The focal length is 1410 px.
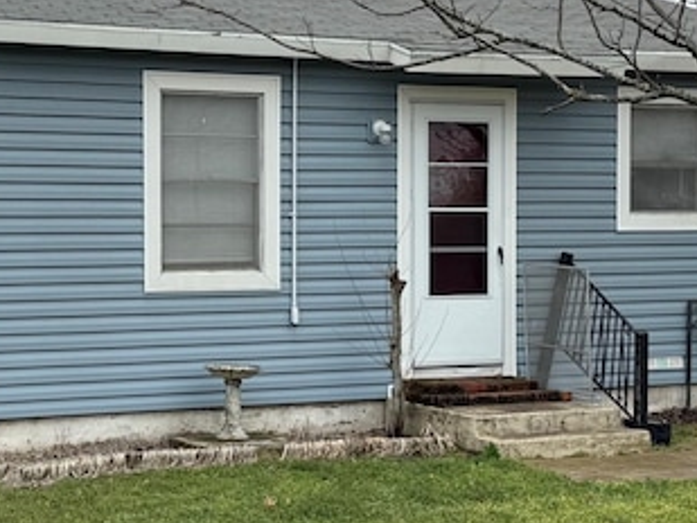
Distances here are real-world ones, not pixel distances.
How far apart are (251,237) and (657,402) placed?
351cm

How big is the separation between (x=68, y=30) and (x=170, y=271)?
176 cm

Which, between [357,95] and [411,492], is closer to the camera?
[411,492]

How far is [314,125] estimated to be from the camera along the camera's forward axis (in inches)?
387

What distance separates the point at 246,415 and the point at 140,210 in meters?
1.59

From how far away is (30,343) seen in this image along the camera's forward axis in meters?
8.96

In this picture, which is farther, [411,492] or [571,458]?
[571,458]

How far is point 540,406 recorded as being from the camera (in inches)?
393

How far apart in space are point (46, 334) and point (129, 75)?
1794 millimetres

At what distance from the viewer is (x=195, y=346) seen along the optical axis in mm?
9493

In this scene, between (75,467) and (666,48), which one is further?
(666,48)

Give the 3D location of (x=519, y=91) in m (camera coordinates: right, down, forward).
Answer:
(1.25, -1.25, 10.56)

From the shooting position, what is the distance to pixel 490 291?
10547 millimetres

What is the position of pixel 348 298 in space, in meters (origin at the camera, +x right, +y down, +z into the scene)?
(0.00, 0.26, 9.98)

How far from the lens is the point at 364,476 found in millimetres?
8157

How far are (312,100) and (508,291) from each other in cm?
209

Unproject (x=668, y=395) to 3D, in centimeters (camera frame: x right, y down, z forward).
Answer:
(244, 103, 1108)

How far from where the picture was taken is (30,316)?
8.97 m

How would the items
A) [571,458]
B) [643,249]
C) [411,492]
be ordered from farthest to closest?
[643,249] > [571,458] > [411,492]

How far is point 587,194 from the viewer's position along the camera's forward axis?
10.8 m

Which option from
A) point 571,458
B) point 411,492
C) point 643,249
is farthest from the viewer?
point 643,249

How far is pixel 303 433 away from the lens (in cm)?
977

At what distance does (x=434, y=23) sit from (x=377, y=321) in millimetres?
2491
